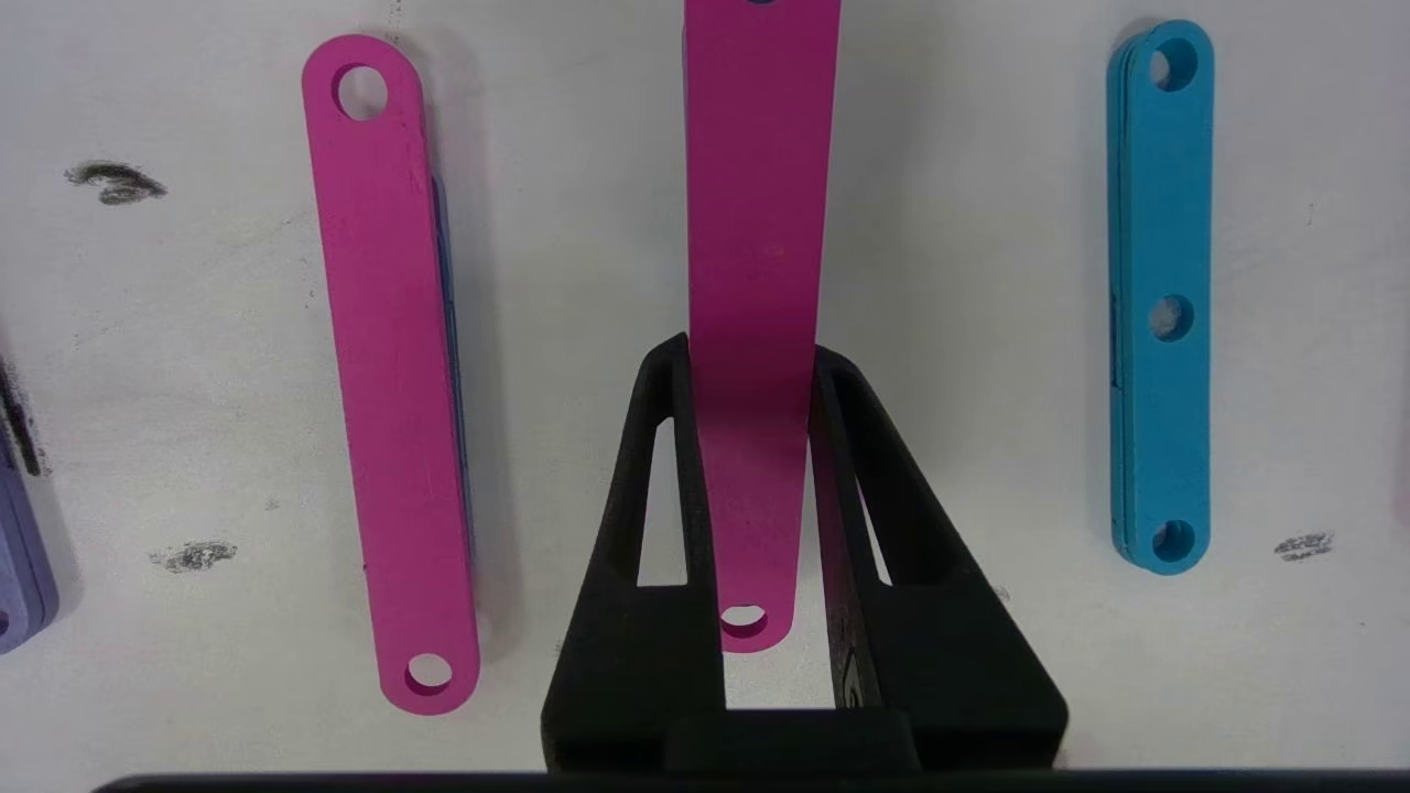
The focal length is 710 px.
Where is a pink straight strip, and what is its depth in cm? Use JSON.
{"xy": [761, 45], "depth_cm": 9.1}
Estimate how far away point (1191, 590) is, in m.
0.17
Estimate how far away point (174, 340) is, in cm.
14.1
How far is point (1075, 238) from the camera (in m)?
0.15
